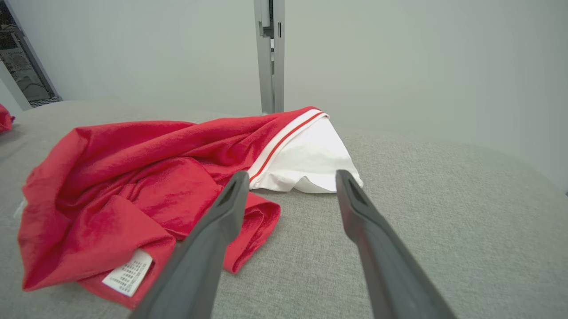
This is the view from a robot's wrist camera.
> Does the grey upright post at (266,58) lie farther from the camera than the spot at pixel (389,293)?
yes
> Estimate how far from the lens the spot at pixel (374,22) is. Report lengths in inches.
~20.2 inches
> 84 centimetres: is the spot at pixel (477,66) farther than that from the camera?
no
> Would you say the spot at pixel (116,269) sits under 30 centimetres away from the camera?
yes
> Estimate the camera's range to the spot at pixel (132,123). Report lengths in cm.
~21.8 centimetres
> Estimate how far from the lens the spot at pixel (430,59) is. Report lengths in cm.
~53.0 centimetres
